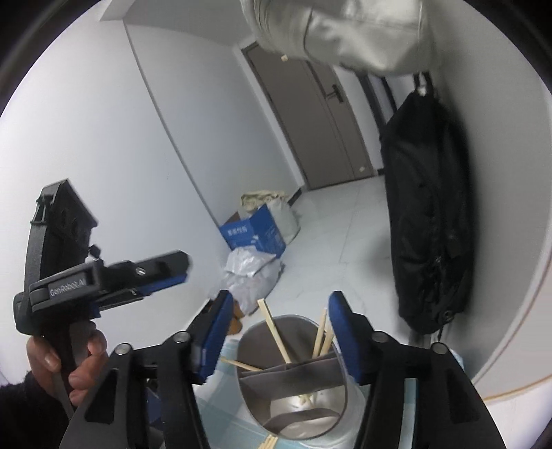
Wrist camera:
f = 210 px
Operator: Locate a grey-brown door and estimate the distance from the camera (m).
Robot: x=310, y=113, 2.0 m
